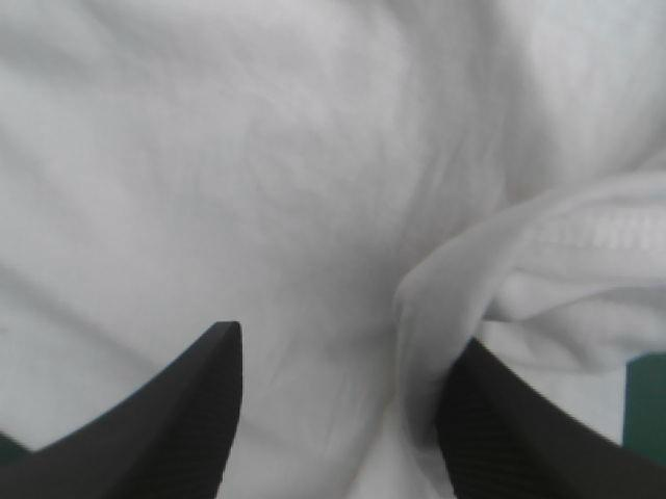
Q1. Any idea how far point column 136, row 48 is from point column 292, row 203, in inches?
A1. 2.4

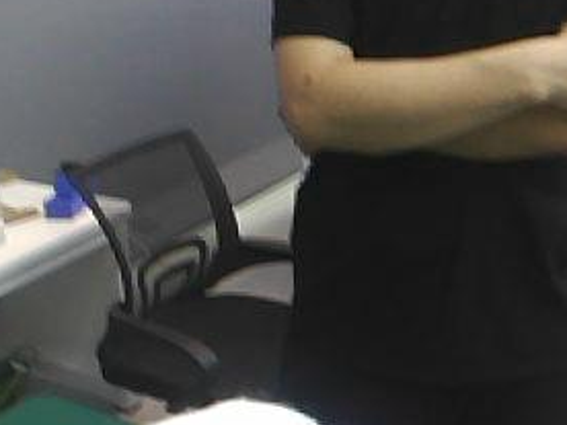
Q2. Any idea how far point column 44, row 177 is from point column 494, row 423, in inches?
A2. 84.6

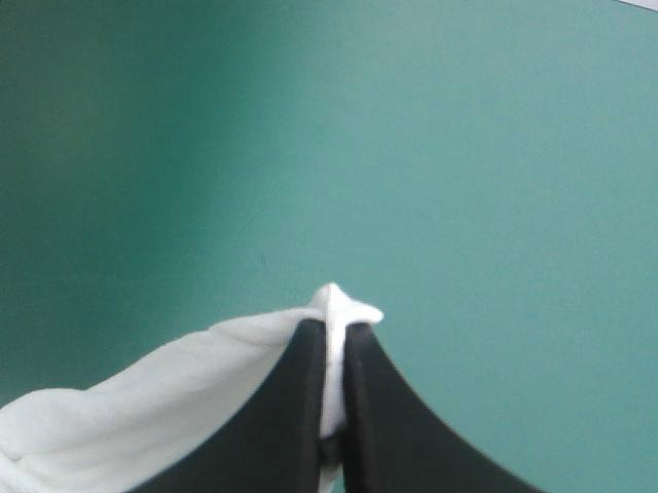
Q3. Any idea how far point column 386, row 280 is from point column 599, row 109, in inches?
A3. 10.2

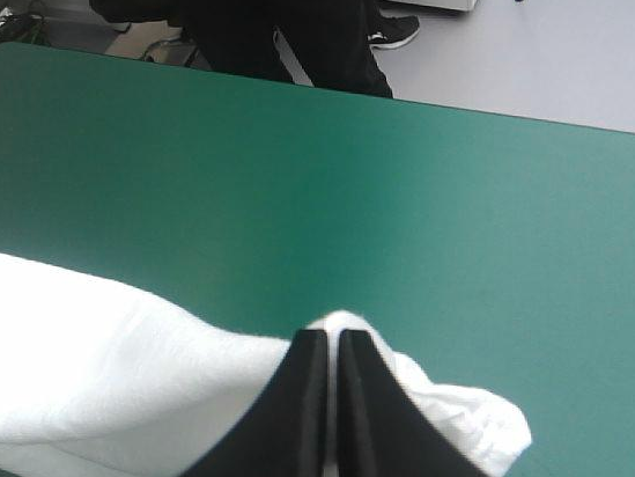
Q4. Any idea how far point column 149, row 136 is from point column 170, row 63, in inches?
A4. 61.0

